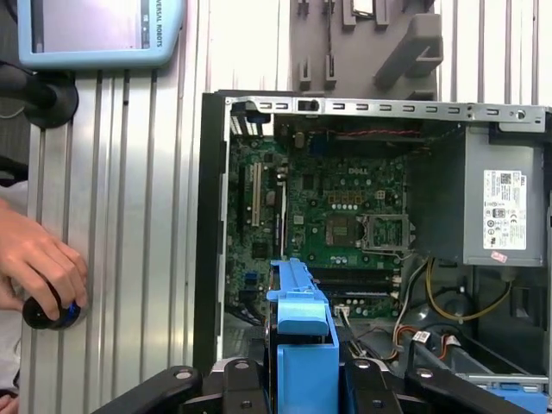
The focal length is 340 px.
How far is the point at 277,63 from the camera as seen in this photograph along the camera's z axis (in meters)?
0.50

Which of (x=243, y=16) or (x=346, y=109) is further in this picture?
(x=243, y=16)

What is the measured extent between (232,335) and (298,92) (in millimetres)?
299

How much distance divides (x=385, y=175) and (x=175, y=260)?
0.32m

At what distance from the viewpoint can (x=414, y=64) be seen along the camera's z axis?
0.46m

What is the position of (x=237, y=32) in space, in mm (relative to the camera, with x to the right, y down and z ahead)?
(-53, -262, 499)

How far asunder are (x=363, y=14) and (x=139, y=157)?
0.38 metres

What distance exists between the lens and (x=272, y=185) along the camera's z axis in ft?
1.53

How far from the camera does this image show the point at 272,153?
474 mm

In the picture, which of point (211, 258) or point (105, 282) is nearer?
point (211, 258)

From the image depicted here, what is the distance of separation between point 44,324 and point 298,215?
36.0 centimetres

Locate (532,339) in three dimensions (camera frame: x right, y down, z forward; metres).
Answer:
(0.262, 0.130, 0.343)

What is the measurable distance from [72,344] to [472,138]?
57.2 centimetres

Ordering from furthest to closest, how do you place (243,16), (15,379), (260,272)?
1. (15,379)
2. (243,16)
3. (260,272)

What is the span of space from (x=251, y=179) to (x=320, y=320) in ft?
1.19

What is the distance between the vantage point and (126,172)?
493mm

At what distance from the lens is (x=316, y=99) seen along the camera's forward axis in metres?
0.32

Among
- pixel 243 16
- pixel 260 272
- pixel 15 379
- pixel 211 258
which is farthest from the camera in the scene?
pixel 15 379

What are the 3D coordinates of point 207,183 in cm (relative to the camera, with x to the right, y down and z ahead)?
(-6.1, -2.5, 31.7)

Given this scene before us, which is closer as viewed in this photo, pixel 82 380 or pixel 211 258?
pixel 211 258

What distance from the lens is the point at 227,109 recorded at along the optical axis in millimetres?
324

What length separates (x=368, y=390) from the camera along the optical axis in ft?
0.32

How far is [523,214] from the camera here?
331 millimetres
